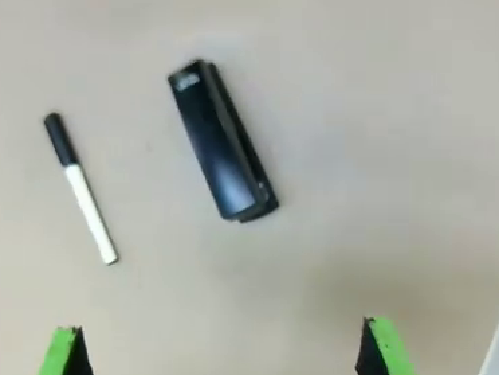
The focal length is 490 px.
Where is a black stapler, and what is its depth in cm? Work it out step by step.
Pixel: (240, 187)
Edges: (186, 66), (254, 218)
Span in pixels = sqrt((254 - 186)**2 + (218 - 66)**2) = 167 px
Real span ~ 11.5 cm
Depth = focal length * real span / span in pixels = 490 * 11.5 / 167 = 33.7 cm
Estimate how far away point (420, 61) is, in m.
0.314
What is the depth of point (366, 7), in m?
0.321
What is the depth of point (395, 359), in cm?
11.4
